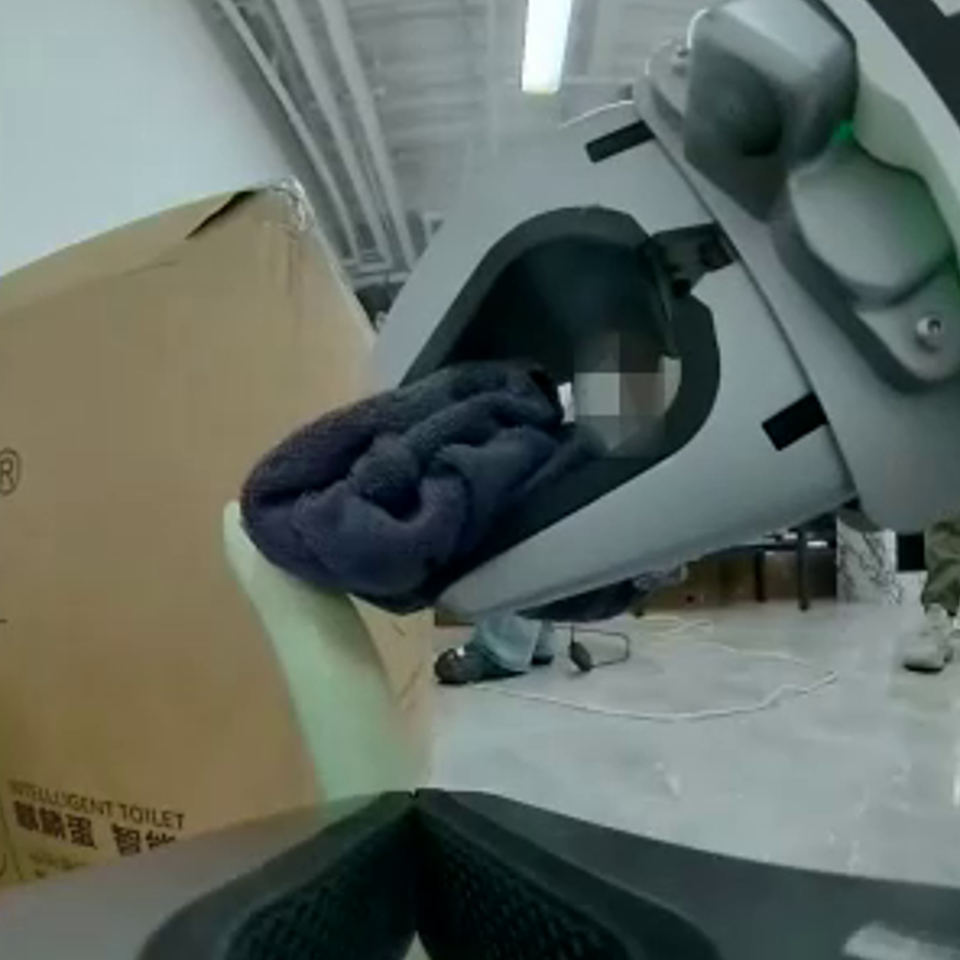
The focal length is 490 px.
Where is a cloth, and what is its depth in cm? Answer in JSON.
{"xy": [377, 501], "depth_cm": 11.3}
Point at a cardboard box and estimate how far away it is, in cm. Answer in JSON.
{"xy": [40, 666], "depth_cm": 29.9}
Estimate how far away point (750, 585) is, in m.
2.477
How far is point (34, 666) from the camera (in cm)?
29.9
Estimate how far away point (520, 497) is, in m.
0.119
